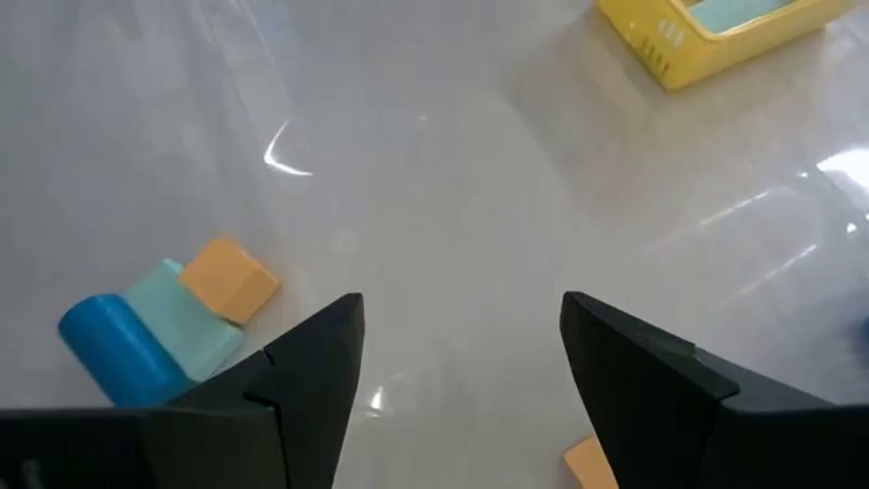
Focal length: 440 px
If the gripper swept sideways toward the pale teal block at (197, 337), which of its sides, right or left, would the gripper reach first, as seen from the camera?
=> Right
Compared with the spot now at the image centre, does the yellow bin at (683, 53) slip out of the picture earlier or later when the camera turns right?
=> Later
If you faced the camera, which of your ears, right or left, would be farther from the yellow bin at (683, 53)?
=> Right
